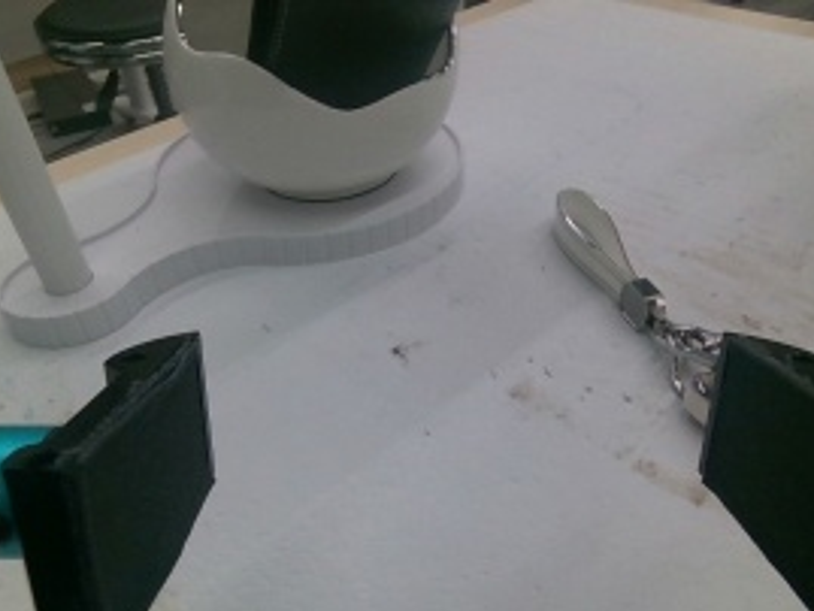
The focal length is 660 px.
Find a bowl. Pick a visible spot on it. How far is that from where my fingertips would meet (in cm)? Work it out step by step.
Where the fingertips would meet: at (459, 399), depth ≈ 11.2 cm
Bowl: at (316, 152), depth ≈ 28.0 cm
Forward = object depth − fingertip depth = 28.0 − 11.2 = 16.8 cm
Right of the fingertips ≈ -4.5 cm
Down from the fingertips ≈ -9.6 cm
Straight-line distance = √(forward² + right² + down²) = √(16.8² + (-4.5)² + (-9.6)²) = 19.9 cm
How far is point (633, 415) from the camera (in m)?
0.233
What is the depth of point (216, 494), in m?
0.213
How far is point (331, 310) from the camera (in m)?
0.282
